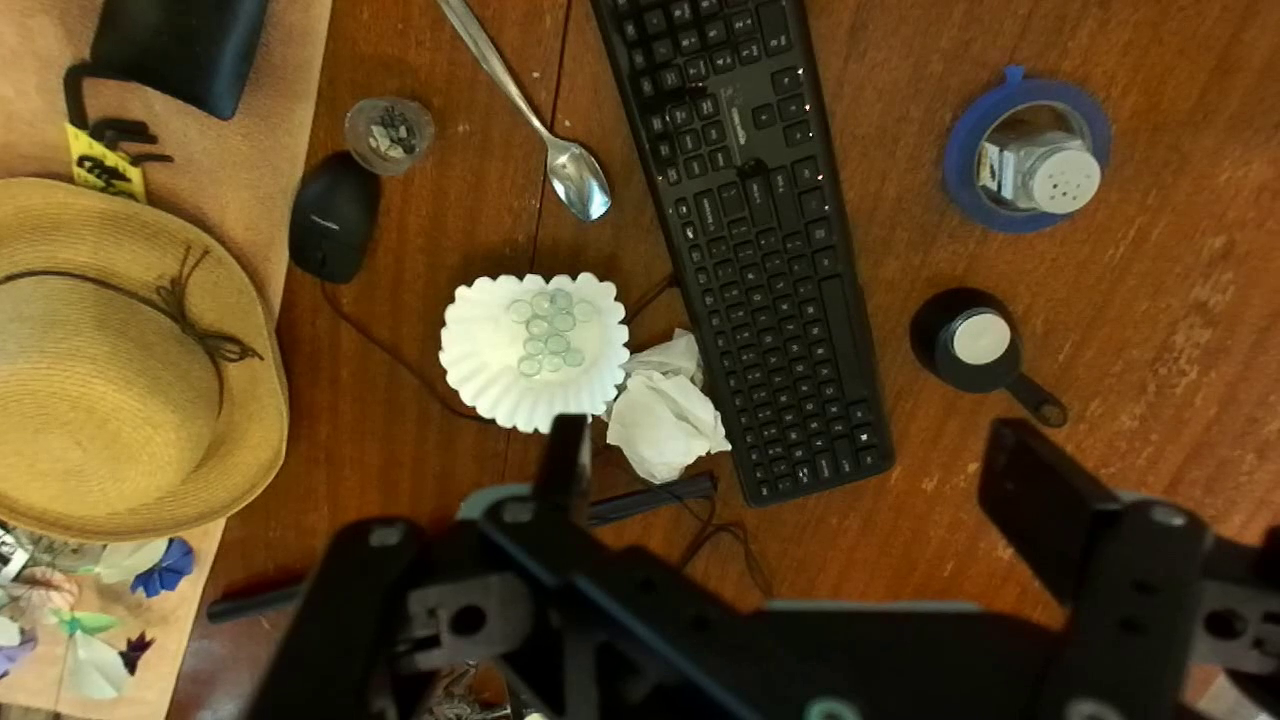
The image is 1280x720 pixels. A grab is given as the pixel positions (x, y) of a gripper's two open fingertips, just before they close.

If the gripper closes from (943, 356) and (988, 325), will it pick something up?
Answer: No

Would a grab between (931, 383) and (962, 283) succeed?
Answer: Yes

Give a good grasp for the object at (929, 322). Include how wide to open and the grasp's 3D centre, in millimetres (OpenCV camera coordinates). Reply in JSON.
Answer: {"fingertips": [[918, 374], [1015, 305]], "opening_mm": 90, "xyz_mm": [259, -18, 592]}

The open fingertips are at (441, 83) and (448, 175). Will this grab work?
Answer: No

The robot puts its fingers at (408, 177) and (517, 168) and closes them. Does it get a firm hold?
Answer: No

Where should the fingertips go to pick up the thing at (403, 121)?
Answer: [[352, 101], [438, 159]]

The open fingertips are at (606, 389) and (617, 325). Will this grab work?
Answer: No

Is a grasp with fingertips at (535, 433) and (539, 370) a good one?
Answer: Yes

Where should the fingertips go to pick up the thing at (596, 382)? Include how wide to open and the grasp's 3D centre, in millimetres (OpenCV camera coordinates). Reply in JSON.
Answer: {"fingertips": [[576, 359], [648, 357]], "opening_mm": 60, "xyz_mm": [-28, -4, 612]}

